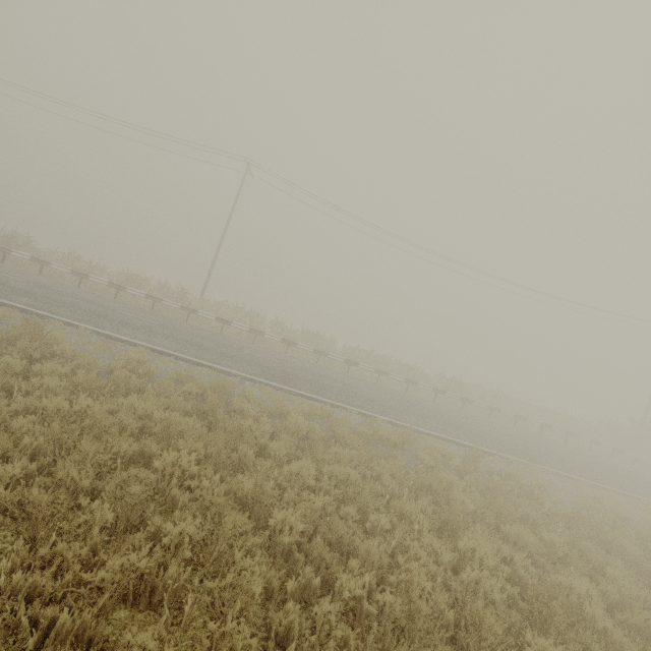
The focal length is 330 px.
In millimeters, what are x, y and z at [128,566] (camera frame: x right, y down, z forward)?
(-1931, 2360, 3193)

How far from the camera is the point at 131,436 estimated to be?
558cm

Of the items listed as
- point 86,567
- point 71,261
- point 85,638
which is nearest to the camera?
point 85,638

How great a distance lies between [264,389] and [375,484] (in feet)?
17.7

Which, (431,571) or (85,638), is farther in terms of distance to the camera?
(431,571)

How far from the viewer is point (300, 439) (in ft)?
27.2

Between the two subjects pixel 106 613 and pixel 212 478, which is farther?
pixel 212 478

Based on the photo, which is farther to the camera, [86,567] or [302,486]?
[302,486]

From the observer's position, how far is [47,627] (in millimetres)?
2828

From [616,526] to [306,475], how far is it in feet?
29.6

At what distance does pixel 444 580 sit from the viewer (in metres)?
5.04

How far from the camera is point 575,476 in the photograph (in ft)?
45.3

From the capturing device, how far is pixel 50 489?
404 cm

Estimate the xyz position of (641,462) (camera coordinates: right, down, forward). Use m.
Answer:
(22.48, 9.74, 23.17)

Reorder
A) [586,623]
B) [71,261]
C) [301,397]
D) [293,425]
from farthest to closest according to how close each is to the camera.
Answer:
[71,261] > [301,397] > [293,425] > [586,623]

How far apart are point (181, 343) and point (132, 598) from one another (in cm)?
1051

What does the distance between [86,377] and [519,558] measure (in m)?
9.08

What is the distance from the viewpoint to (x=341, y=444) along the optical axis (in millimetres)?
8484

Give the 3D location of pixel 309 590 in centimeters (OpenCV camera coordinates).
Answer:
(-20, 331, 407)

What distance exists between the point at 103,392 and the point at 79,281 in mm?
15079

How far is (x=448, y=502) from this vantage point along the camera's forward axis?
24.7 ft

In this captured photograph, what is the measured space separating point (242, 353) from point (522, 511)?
11.4 metres

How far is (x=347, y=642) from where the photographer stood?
3.63 meters
